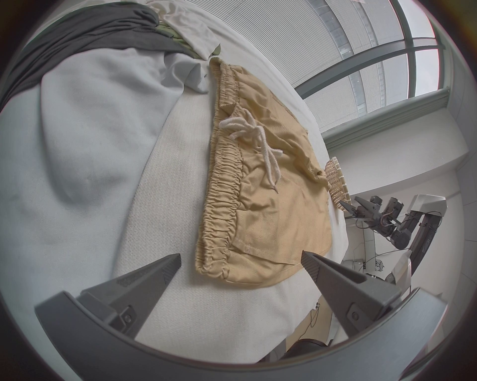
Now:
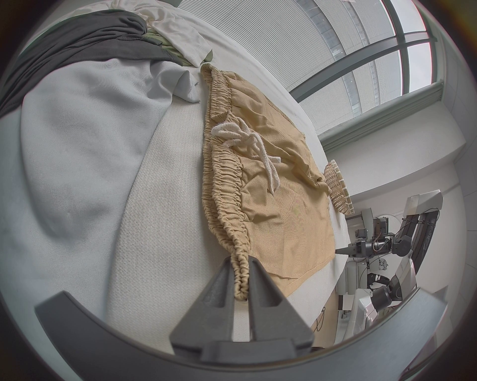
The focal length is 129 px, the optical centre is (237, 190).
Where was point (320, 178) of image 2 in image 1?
[321, 172]
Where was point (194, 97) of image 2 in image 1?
[203, 88]
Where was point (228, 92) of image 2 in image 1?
[235, 85]
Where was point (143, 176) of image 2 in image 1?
[157, 155]
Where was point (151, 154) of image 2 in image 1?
[164, 136]
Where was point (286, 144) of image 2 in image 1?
[288, 136]
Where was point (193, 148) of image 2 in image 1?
[202, 134]
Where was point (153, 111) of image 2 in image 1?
[166, 98]
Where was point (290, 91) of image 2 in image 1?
[295, 87]
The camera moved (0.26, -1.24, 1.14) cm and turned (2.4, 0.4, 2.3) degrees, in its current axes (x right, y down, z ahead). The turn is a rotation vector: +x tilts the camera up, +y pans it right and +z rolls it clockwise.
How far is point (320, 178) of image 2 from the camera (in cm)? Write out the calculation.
Same point in image 1: (321, 172)
Lens distortion: too large to triangulate
Depth by eye ≈ 29.6 cm
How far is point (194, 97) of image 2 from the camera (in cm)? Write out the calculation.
Same point in image 1: (203, 88)
Lens distortion: too large to triangulate
Depth by eye ≈ 14.1 cm
